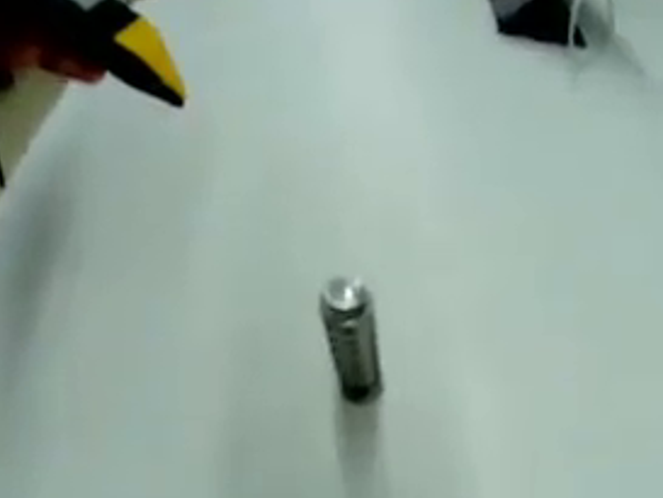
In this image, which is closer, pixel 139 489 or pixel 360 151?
pixel 139 489

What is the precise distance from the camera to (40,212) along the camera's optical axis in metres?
0.297

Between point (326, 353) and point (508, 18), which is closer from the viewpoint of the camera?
point (326, 353)

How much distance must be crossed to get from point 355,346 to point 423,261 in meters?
0.081

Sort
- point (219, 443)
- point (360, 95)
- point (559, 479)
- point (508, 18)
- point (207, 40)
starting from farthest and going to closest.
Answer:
point (207, 40), point (508, 18), point (360, 95), point (219, 443), point (559, 479)

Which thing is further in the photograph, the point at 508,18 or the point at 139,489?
the point at 508,18

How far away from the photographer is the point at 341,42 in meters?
0.381

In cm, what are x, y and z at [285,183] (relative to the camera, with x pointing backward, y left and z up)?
(-26.9, 2.4, 3.5)

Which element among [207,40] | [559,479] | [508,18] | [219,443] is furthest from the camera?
[207,40]

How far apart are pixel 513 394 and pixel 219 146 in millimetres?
219

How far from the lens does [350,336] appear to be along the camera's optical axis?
14.6 centimetres

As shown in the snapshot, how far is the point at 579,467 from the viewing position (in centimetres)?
15.0

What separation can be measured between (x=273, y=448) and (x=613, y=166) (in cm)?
23.0

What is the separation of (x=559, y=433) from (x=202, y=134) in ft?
0.868

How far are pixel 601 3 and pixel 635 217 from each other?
33.3 cm

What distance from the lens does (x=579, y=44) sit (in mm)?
358

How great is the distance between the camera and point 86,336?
0.220 metres

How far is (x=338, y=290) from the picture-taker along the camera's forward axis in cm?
14.3

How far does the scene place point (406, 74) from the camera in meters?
0.334

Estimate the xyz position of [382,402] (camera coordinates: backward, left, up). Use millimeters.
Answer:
(-179, -18, -55)

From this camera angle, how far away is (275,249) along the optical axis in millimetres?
237

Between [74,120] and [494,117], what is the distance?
0.315m

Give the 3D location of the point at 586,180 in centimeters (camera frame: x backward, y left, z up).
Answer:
(-24.7, -13.2, 4.2)
